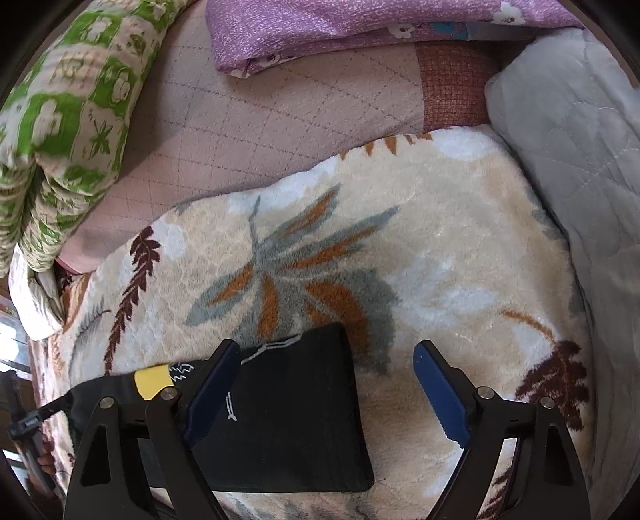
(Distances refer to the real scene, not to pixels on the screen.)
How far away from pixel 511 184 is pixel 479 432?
0.512ft

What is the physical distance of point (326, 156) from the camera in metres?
0.195

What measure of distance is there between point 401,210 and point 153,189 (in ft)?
0.779

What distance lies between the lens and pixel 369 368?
0.128 m

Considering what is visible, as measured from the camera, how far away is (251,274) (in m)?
0.177

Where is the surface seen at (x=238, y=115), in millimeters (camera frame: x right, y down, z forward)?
(-69, -124, 152)

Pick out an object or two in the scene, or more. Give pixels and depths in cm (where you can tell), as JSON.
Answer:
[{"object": "purple cloth", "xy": [340, 28]}, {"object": "yellow tag", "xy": [152, 379], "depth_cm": 16.5}, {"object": "green patterned quilt", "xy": [67, 119]}, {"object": "grey quilt", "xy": [579, 159]}]

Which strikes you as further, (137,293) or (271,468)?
(137,293)

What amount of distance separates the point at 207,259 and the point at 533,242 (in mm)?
246

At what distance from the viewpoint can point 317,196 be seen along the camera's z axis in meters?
0.184

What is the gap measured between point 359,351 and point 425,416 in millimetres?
53

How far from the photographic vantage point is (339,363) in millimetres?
129

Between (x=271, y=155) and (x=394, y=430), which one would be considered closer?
(x=394, y=430)

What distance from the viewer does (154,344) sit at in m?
0.186

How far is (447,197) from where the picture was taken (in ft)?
0.480

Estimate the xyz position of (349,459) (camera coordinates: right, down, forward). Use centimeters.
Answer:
(1.2, 9.5, 10.2)

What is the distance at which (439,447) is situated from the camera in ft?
0.322

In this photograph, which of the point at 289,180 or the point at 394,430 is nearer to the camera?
the point at 394,430
